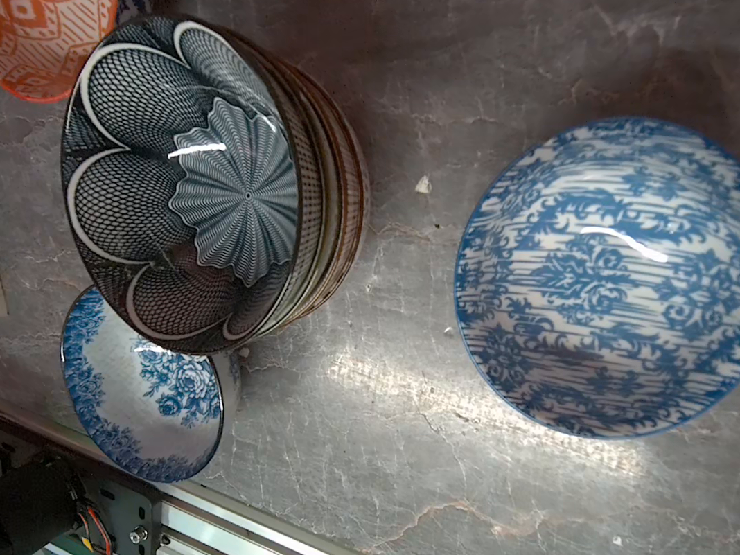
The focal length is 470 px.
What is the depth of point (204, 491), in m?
0.365
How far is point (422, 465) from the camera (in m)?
0.295
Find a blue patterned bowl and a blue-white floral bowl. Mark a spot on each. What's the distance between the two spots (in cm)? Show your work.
Blue patterned bowl: pixel (618, 272), depth ≈ 22.4 cm
Blue-white floral bowl: pixel (156, 399), depth ≈ 32.5 cm
Gap in the image plane ≈ 28.2 cm
Depth gap = 32.5 - 22.4 = 10.1 cm
Distance = √(gap in the image plane² + depth gap²) = √(28.2² + 10.1²) = 30.0 cm
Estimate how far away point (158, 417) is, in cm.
32.2
